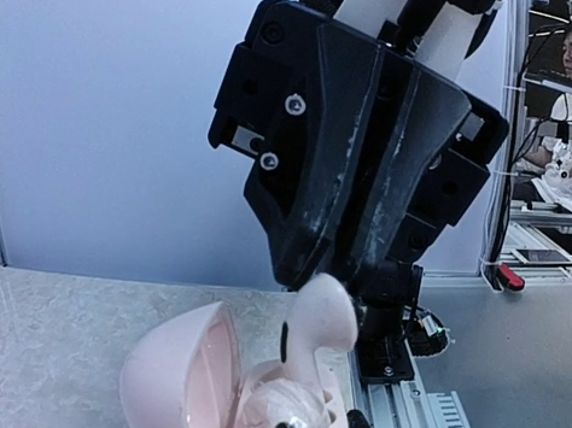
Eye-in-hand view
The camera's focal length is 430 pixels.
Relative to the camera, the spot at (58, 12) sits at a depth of 0.649 meters.
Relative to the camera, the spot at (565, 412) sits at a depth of 0.404 meters.
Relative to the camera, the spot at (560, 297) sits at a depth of 0.677 meters.
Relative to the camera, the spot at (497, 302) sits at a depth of 0.669 meters.
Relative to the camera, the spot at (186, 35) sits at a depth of 0.662 meters.
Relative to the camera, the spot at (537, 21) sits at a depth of 0.601 meters.
